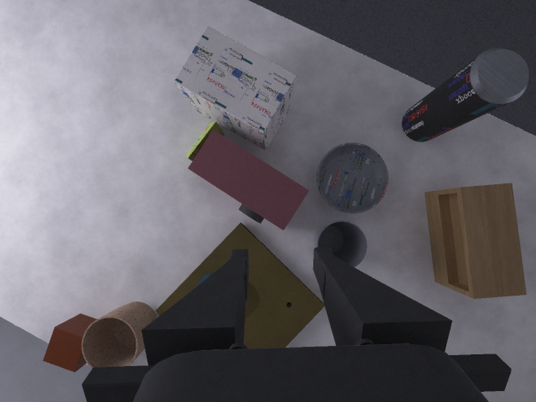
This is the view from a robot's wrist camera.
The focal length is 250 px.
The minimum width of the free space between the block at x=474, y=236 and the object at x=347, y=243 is 11 cm.
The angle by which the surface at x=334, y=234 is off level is 1 degree.
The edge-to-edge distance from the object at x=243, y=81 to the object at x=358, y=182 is 7 cm.
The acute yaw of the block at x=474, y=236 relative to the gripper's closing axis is 86 degrees.
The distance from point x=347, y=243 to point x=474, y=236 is 14 cm.
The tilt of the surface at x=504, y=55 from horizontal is 0 degrees.
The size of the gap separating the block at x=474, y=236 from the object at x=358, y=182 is 6 cm.
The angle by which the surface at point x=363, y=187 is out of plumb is 90 degrees.
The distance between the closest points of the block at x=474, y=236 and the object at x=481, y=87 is 7 cm.
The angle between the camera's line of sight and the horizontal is 87 degrees.
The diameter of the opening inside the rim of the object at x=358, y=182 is 9 cm.
